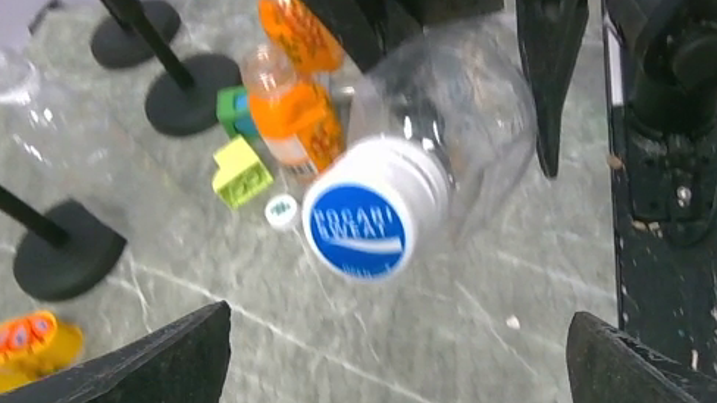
Input: Does `assert z(the cap at pixel x=360, y=227) >= z(the yellow-green block at pixel x=240, y=169)` pass, with z the distance along the camera's optical axis?
Output: no
Input: If you average the pixel positions of the cap at pixel x=360, y=227 and the yellow-green block at pixel x=240, y=169, is the result to the right or left of the cap at pixel x=360, y=227?
Output: left
Input: Would a small leftward step of the gripper, as seen by the wrist camera, shrink its side-to-side gap to the yellow-green block at pixel x=240, y=169?
Output: yes
Input: Should the photographer's focus distance for the cap at pixel x=360, y=227 be set nearer or farther compared with that for the yellow-green block at pixel x=240, y=169?
Output: nearer
